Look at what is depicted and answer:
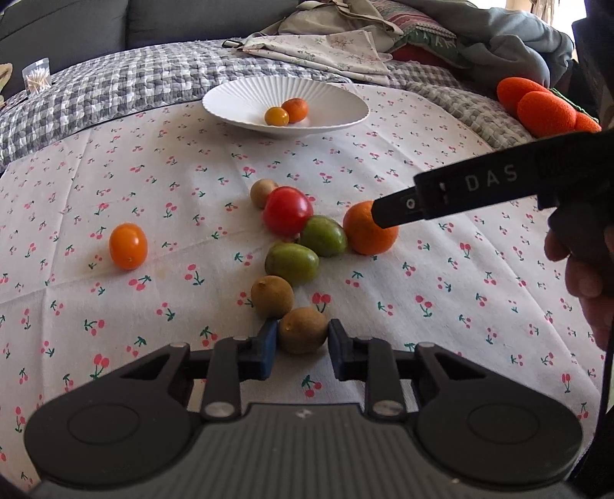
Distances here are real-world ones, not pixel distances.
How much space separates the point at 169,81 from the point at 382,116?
353mm

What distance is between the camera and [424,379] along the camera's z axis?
0.079 metres

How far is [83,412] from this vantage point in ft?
0.156

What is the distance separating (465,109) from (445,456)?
0.578 metres

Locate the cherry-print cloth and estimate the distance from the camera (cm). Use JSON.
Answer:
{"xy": [441, 269], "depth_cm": 21.6}

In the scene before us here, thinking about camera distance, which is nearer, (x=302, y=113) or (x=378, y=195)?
(x=378, y=195)

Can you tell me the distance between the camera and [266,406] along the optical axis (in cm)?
6.2

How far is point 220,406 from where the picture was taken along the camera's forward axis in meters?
0.062

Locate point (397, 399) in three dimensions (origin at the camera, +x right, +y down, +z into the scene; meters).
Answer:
(0.024, 0.036, 0.064)

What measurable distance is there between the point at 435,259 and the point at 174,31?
0.936 m

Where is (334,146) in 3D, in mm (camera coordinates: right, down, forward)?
(38, -136, 328)

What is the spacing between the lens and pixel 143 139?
30.4 centimetres

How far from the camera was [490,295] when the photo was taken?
0.663 ft

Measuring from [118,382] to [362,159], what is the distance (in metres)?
0.313

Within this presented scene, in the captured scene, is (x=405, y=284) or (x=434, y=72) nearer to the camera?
(x=405, y=284)

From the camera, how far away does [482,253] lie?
0.235m

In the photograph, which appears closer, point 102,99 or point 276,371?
point 276,371

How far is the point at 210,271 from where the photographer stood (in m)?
0.193
